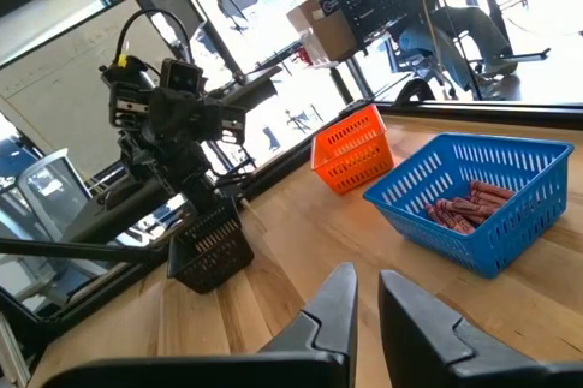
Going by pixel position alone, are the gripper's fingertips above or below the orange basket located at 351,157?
In the camera image, the gripper's fingertips are below the orange basket located at 351,157.
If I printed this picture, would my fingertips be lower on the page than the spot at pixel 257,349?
No.
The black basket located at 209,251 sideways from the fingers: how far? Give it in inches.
It's 6.9 inches left.
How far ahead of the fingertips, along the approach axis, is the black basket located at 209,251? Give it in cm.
34.7 centimetres from the fingertips.
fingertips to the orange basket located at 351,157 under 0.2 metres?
no
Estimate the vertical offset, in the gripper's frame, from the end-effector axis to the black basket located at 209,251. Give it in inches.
The up/down move of the end effector in its own frame that lines it up with the black basket located at 209,251 is 6.2 inches down.
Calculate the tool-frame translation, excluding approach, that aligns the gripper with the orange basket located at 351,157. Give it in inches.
It's 0.2 inches right and 2.1 inches down in the gripper's frame.
